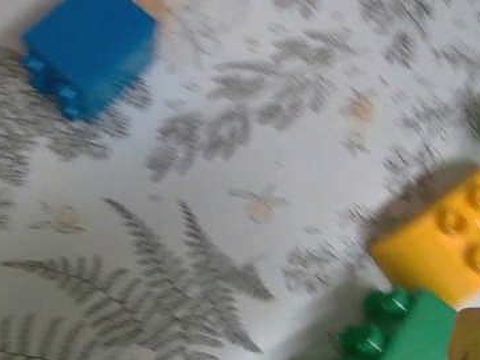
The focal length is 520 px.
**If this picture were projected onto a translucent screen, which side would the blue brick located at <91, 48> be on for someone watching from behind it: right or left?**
right

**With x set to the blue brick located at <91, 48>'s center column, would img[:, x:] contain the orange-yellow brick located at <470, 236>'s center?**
yes

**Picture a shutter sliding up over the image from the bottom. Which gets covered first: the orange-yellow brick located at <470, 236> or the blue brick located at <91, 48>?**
the orange-yellow brick

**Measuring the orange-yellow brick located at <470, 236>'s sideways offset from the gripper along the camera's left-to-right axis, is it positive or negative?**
positive

